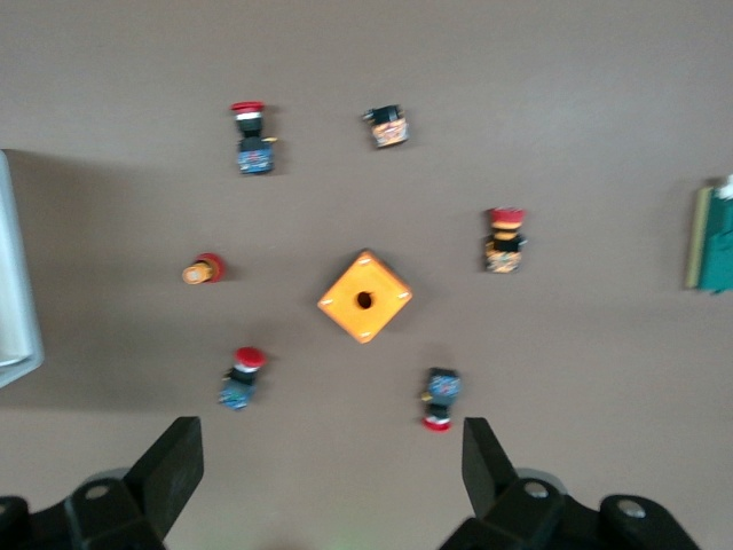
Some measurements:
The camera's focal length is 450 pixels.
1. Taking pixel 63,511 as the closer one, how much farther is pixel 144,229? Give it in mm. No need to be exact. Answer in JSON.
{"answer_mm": 453}
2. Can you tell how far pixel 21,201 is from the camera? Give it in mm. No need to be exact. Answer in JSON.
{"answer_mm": 552}
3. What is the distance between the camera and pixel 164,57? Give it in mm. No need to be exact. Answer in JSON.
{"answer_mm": 507}
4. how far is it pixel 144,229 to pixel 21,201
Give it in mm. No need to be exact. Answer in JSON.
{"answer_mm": 159}
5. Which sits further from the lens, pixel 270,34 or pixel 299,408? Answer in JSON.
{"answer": "pixel 299,408"}
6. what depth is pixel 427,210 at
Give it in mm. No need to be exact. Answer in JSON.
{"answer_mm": 538}
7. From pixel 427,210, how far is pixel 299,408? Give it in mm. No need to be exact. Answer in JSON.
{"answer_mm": 316}
